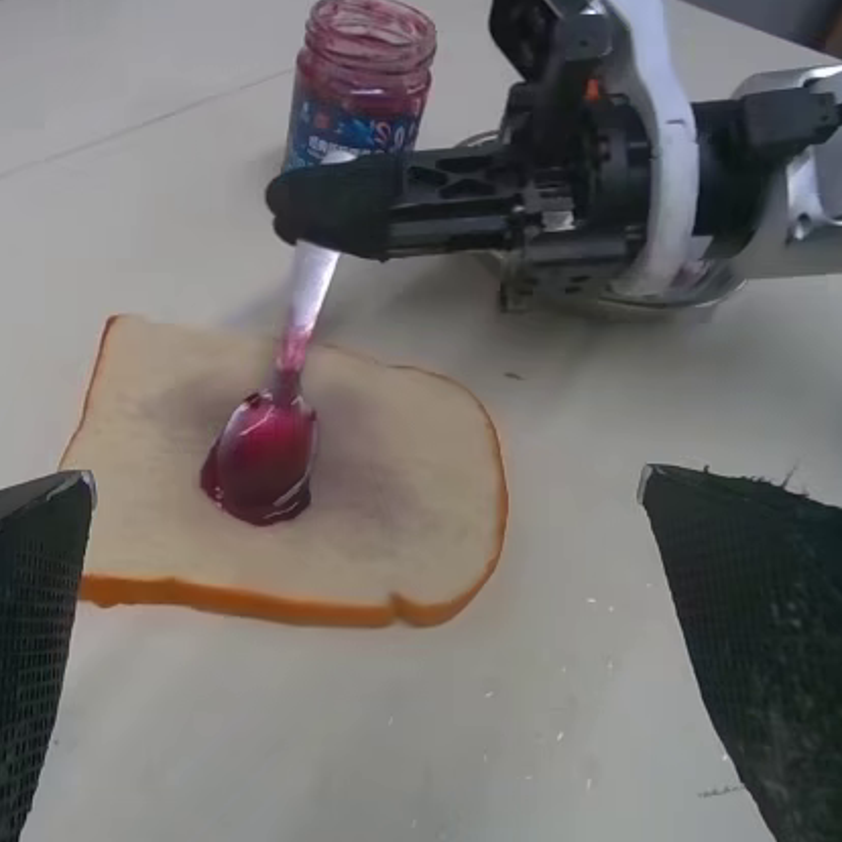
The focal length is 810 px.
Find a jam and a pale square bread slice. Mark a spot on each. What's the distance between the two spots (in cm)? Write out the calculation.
Jam: pixel (371, 45), depth ≈ 30.1 cm
Pale square bread slice: pixel (397, 542), depth ≈ 23.1 cm
Gap in the image plane ≈ 17.7 cm
Depth gap = 30.1 − 23.1 = 7.0 cm
Distance = √(gap in the image plane² + depth gap²) = √(17.7² + 7.0²) = 19.0 cm
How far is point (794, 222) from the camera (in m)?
0.229
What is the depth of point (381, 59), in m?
0.302
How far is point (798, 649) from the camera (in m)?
0.071
